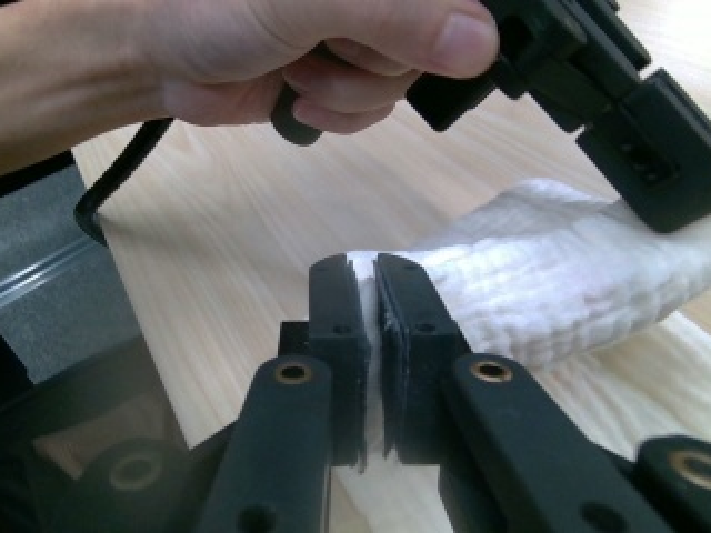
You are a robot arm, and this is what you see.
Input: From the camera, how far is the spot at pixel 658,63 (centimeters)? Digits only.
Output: 30.7
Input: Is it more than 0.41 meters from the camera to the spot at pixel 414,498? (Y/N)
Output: N
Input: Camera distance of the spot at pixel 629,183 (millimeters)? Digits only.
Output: 142
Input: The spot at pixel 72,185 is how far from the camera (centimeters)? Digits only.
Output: 144.5
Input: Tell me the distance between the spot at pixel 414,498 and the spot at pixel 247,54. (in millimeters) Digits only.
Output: 155
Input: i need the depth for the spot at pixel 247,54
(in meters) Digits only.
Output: 0.143
